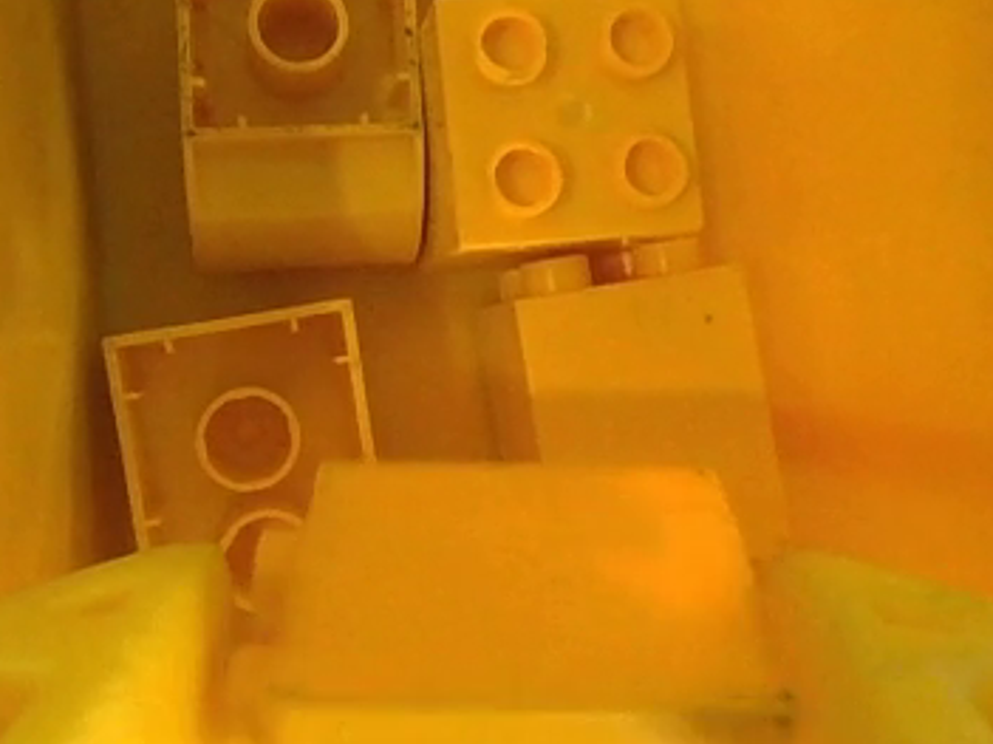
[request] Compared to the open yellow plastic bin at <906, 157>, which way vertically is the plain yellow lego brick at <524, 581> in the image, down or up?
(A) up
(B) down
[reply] (B)
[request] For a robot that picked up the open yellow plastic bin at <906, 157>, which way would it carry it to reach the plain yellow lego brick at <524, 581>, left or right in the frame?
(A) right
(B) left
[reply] (B)
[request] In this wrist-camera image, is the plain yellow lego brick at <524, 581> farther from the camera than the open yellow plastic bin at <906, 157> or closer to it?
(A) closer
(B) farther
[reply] (A)
